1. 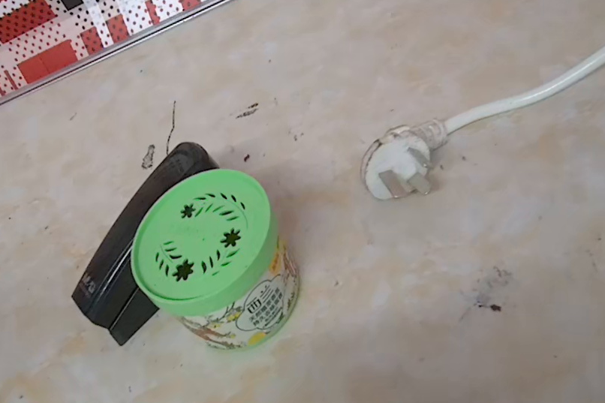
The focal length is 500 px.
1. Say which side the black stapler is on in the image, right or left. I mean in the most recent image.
Left.
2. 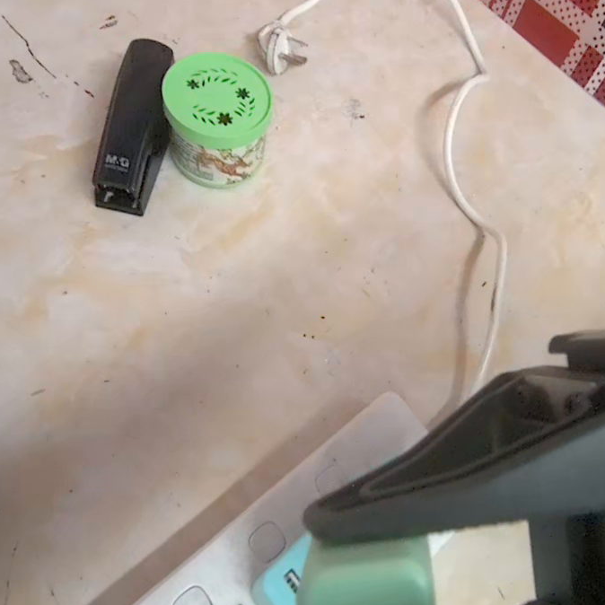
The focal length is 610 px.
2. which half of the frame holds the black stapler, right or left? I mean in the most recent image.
Left.
